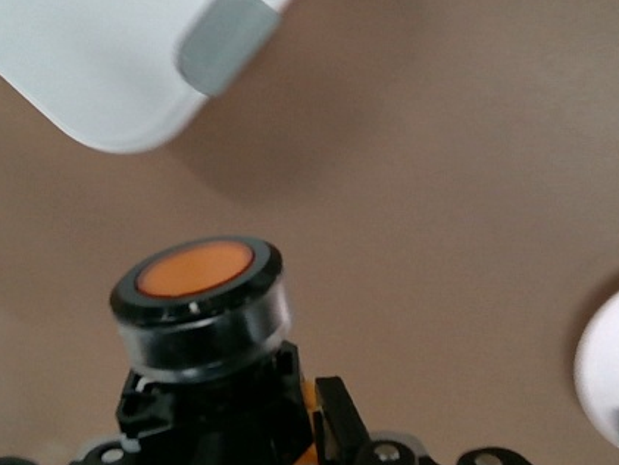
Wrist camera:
The point at (458, 44) appears at a camera distance of 0.451 meters.
The distance from the camera to the point at (346, 13) is 0.458 meters.
The estimated distance from the point at (293, 367) to the point at (458, 44) is 0.391 meters.
